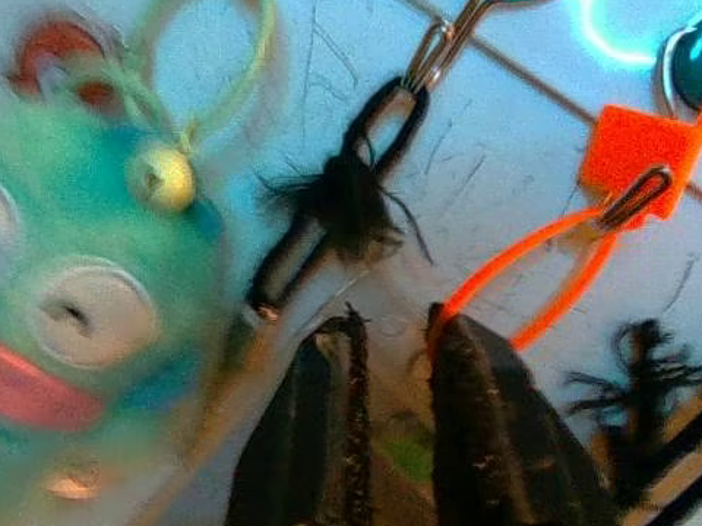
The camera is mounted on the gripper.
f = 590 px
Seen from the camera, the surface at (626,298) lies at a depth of 12 cm.
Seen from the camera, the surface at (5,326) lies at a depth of 11 cm.
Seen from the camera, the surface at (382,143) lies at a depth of 12 cm.
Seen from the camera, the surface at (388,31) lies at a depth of 12 cm.
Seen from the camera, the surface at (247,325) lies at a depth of 13 cm.
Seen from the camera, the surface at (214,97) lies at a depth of 13 cm.
